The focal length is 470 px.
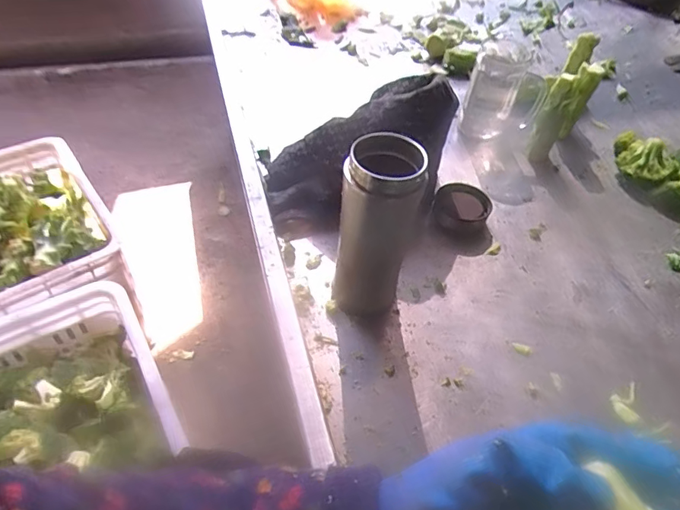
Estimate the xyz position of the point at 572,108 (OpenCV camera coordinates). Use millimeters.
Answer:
(345, -217, 701)

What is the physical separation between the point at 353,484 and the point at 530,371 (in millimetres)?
306

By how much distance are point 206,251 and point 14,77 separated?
99.8cm

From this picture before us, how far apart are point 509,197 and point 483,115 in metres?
0.17

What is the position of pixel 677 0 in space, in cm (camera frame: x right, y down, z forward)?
(80.3, -60.6, 112.5)

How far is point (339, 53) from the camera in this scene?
35.36 inches

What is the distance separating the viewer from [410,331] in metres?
0.50

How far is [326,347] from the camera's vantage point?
0.48 m

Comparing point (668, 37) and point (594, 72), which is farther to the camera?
point (668, 37)

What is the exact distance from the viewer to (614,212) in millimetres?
659

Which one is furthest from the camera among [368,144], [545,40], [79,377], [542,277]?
[545,40]

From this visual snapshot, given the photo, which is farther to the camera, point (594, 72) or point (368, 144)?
point (594, 72)

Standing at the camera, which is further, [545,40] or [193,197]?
[193,197]

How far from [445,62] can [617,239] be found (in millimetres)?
463

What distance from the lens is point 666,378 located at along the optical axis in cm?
49.2

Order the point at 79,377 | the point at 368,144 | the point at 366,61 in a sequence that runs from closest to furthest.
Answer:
the point at 368,144 → the point at 79,377 → the point at 366,61

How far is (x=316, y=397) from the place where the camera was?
437 mm

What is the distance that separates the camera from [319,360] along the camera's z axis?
0.47 metres

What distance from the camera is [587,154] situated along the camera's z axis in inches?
29.27

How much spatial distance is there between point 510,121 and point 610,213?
209 millimetres

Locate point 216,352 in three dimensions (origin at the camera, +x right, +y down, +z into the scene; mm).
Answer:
(-243, 193, 934)

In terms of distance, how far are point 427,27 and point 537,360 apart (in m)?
0.76

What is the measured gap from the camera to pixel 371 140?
1.357ft
